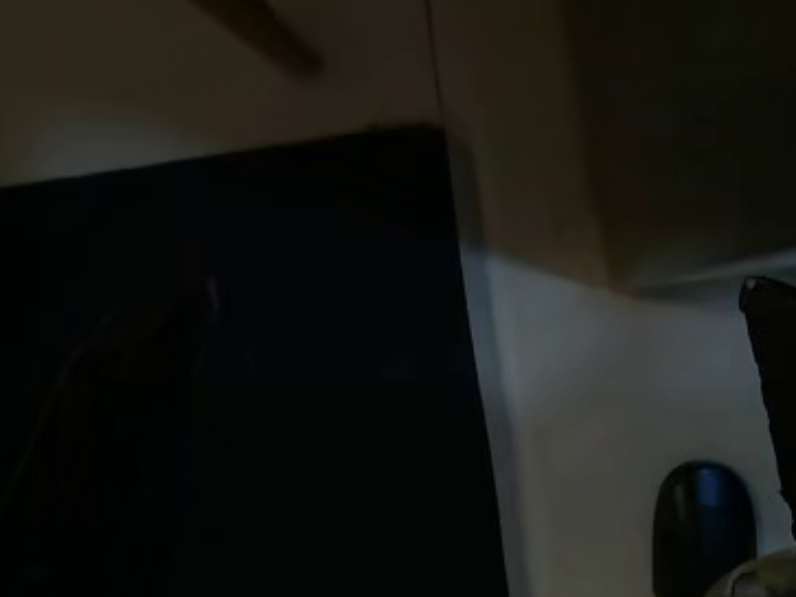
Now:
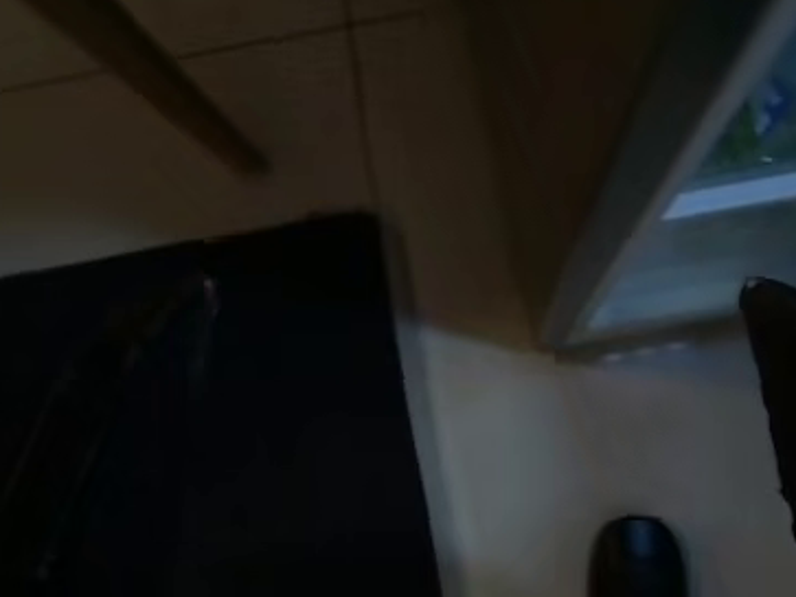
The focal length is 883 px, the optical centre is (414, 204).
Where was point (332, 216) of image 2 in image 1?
[394, 128]
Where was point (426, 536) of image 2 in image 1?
[486, 472]
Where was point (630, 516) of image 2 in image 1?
[701, 463]
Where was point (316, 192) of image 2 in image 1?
[377, 100]
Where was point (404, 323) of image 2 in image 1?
[470, 251]
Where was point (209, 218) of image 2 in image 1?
[260, 125]
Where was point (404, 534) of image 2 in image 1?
[464, 468]
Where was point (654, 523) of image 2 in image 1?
[725, 473]
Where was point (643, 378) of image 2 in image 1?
[726, 320]
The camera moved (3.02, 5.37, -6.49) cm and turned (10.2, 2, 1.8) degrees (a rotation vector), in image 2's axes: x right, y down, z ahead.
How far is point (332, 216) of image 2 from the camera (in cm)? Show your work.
In image 1: (394, 128)
Lens distortion: small
Corrected for the turn = (394, 128) rotated by (-10.2, -2, -1.8) degrees = (363, 287)
Shift in y = 287 - 216 = 71 px
Pixels from centre = 287 - 204 = 83 px
Depth = (focal length * move down - pixels from centre * move ahead) / shift = (883 * 5.37 - 83 * (-6.49)) / 71 = (4741.71 - (-538.67)) / 71 = 5280.38 / 71 = 74.4 cm
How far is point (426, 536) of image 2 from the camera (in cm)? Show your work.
In image 1: (486, 472)
Lens distortion: small
Corrected for the turn = (486, 472) rotated by (-10.2, -2, -1.8) degrees = (471, 652)
Shift in y = 652 - 536 = 116 px
Pixels from centre = 652 - 204 = 448 px
Depth = (focal length * move down - pixels from centre * move ahead) / shift = (883 * 5.37 - 448 * (-6.49)) / 116 = (4741.71 - (-2907.52)) / 116 = 7649.23 / 116 = 65.9 cm
